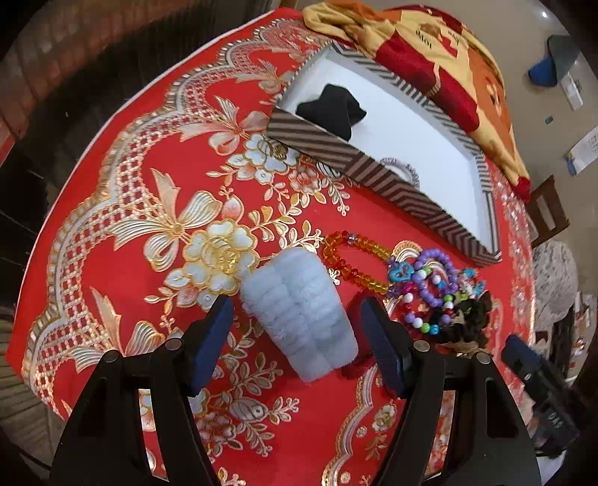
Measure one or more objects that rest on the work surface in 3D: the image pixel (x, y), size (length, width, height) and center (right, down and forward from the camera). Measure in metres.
- white fluffy scrunchie: [293, 296]; [0.078, 0.046, 0.042]; [-0.001, 0.047, 0.135] m

